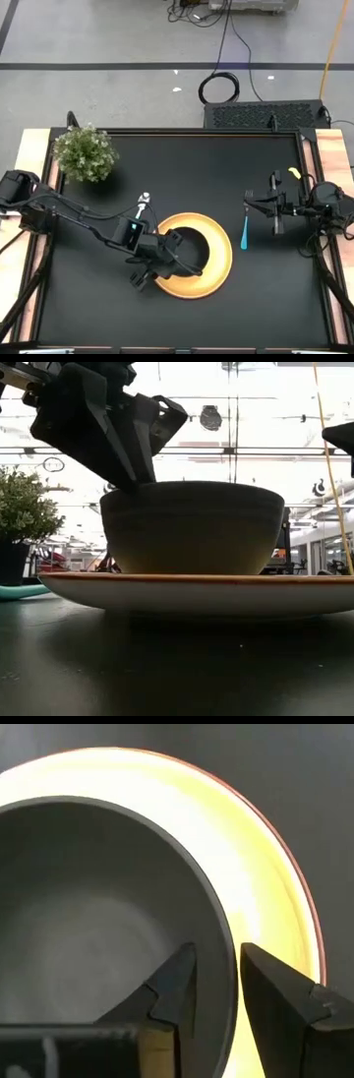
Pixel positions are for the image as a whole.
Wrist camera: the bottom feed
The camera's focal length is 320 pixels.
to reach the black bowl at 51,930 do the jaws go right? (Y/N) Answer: N
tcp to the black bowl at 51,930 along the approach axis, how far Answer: approximately 4.8 cm
